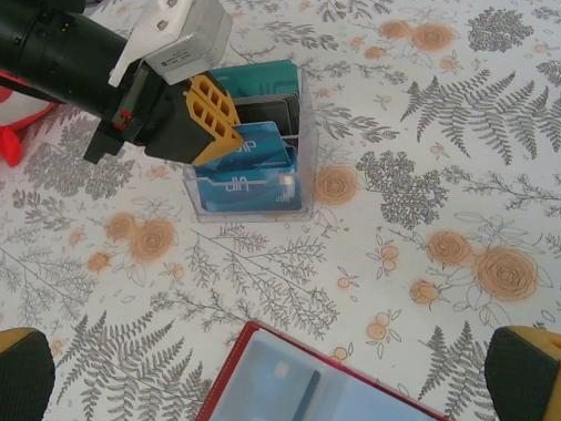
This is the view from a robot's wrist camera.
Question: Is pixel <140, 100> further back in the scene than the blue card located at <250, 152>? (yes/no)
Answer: no

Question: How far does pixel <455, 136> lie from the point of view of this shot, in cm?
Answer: 37.5 centimeters

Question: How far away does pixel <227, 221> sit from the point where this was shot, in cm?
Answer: 39.3 centimeters

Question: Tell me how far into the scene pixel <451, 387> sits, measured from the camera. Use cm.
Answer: 28.7 centimeters

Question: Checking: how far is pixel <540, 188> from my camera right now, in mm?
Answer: 334 millimeters

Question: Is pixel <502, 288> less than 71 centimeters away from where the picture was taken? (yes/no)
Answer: yes

